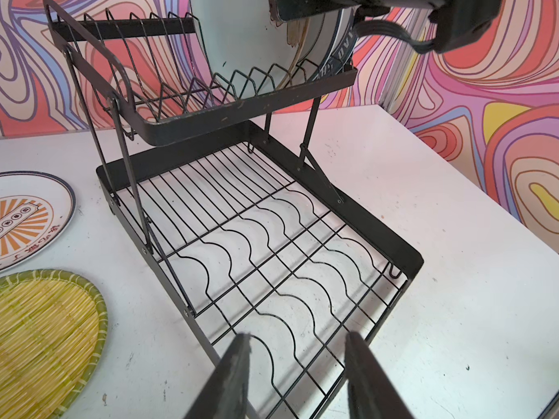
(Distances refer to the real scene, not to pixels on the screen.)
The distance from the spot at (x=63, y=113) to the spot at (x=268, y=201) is 44.4 centimeters.
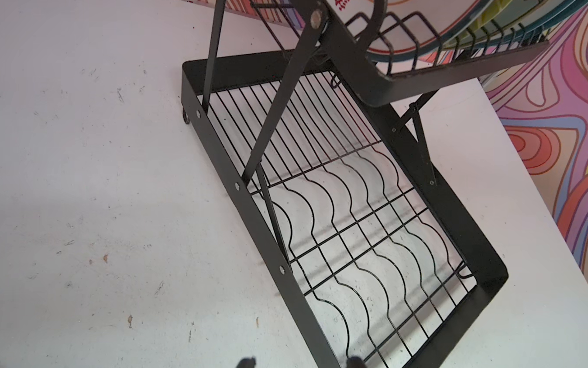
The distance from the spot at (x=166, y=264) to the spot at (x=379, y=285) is 25.8 centimeters.
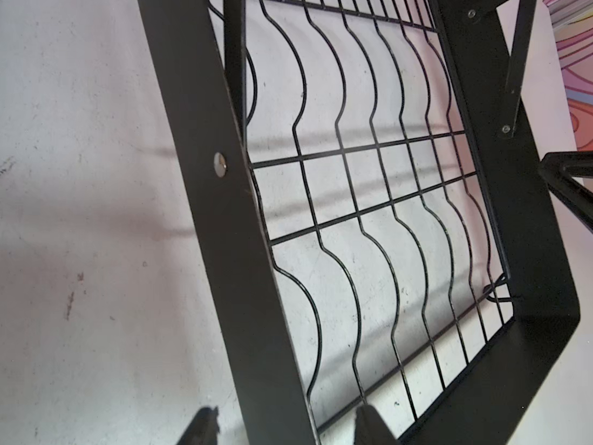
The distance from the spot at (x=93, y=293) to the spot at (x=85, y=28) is 11.2 centimeters.
